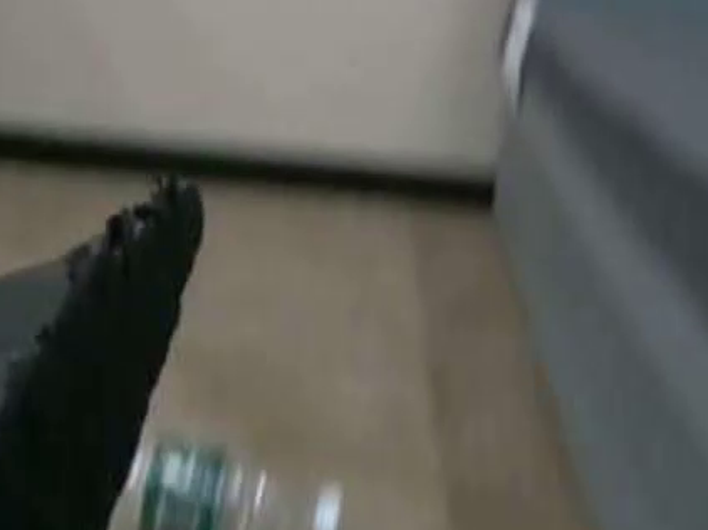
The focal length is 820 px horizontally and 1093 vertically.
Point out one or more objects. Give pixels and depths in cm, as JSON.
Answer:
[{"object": "bottle", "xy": [223, 500], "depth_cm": 67.1}]

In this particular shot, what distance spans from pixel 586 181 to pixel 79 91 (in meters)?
0.88

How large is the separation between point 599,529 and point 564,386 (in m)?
0.14

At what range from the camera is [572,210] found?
0.71 metres

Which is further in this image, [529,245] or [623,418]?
[529,245]

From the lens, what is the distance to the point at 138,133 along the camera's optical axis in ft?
4.32

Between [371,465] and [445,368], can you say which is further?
[445,368]

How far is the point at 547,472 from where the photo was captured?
80.5 centimetres

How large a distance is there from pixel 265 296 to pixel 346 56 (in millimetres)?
373

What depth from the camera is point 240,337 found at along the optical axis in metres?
0.97

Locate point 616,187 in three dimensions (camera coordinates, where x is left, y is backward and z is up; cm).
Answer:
(-20.1, -60.3, 4.5)

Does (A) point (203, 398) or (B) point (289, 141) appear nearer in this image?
(A) point (203, 398)

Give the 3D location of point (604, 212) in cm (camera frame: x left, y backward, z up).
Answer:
(-20.0, -62.7, 3.1)

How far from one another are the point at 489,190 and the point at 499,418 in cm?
52.7

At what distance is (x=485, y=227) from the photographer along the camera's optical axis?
1.30 metres

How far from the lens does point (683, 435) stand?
478mm

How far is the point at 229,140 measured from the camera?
1.32 meters

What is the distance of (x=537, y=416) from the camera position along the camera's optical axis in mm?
879
